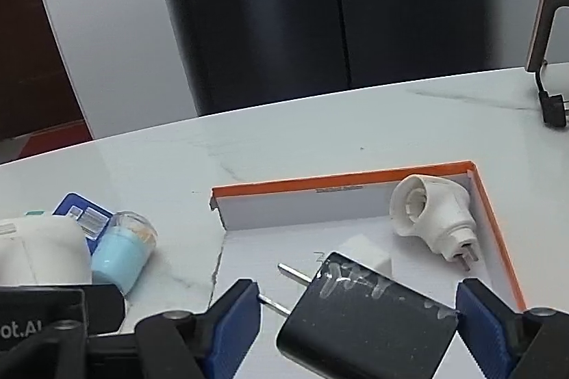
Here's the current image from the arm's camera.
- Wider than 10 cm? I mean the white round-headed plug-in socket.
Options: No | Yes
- No
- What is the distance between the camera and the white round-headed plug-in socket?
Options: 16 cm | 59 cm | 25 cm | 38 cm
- 38 cm
